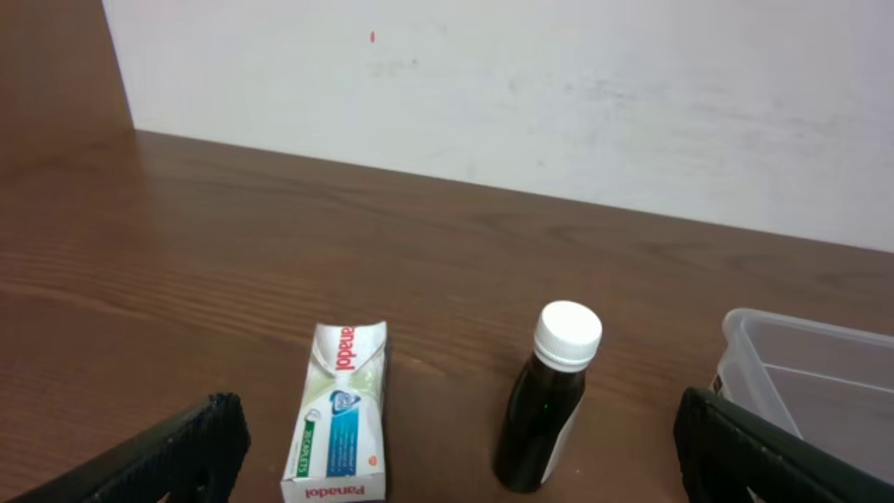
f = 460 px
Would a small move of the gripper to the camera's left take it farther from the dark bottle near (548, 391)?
yes
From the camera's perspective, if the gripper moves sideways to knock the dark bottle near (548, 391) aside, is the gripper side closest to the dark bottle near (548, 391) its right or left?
right
